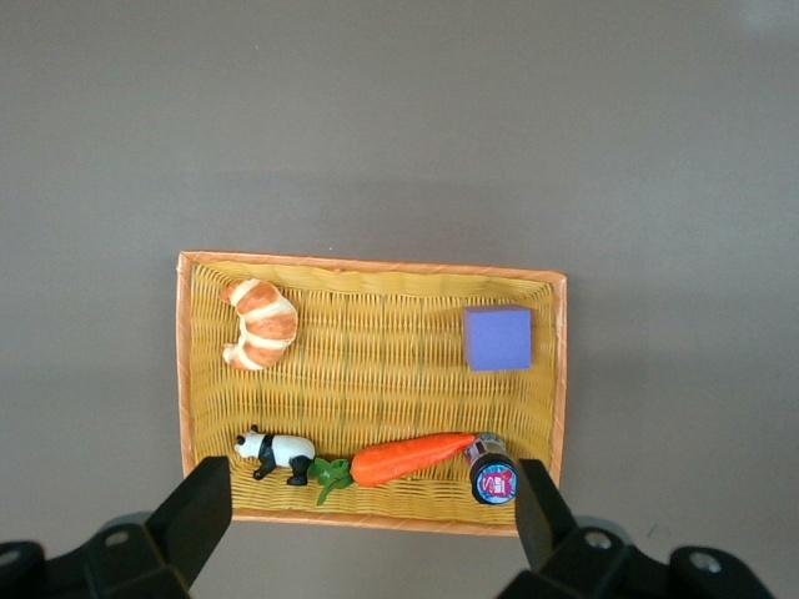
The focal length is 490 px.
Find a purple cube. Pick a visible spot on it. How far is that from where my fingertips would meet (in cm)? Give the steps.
Where the fingertips would meet: pixel (373, 487), depth ≈ 16.4 cm
Purple cube: pixel (497, 331), depth ≈ 48.4 cm
Ahead = object depth − fingertip depth = 48.4 − 16.4 = 32.0 cm
Right of the fingertips ≈ 10.4 cm
Down from the fingertips ≈ -3.6 cm
Straight-line distance = √(ahead² + right² + down²) = √(32.0² + 10.4² + (-3.6)²) = 33.8 cm
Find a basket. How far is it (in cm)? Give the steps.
Pixel: (372, 371)
Edges: (178, 383), (565, 405)
Size in the image = √((565 − 178)² + (405 − 383)²) = 388 px
Actual size ≈ 39.6 cm
Depth = focal length × actual size / size in the image = 490 × 39.6 / 388 = 50.0 cm
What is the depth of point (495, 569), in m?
0.583
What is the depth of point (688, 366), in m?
0.559
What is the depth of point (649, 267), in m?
0.549
